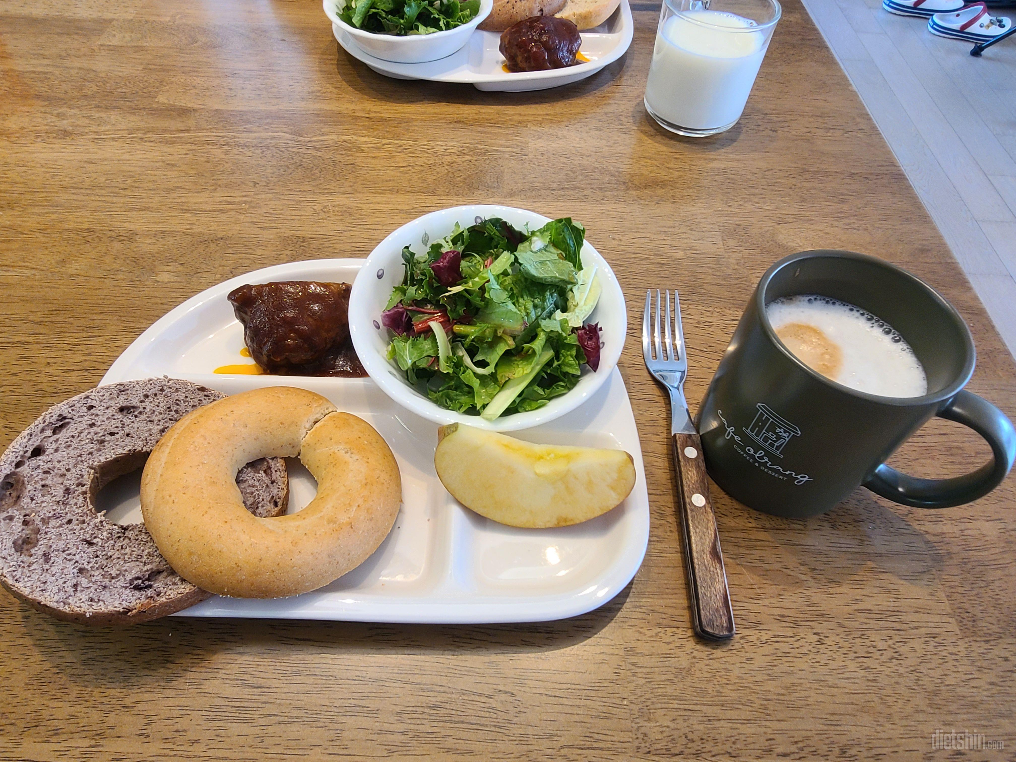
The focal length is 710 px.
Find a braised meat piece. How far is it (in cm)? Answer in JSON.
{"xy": [293, 322], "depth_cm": 34.0}
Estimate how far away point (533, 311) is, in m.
0.327
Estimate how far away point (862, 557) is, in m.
0.302
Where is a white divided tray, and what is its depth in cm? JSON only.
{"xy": [427, 519], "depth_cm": 30.6}
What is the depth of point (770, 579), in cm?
29.4
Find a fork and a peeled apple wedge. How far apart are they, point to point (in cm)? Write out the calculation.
Fork: pixel (688, 474), depth ≈ 30.0 cm
Peeled apple wedge: pixel (529, 479), depth ≈ 29.2 cm
Difference in the image plane ≈ 6.7 cm
Depth difference = 30.0 − 29.2 = 0.8 cm
Straight-line distance = √(difference in the image plane² + depth difference²) = √(6.7² + 0.8²) = 6.7 cm
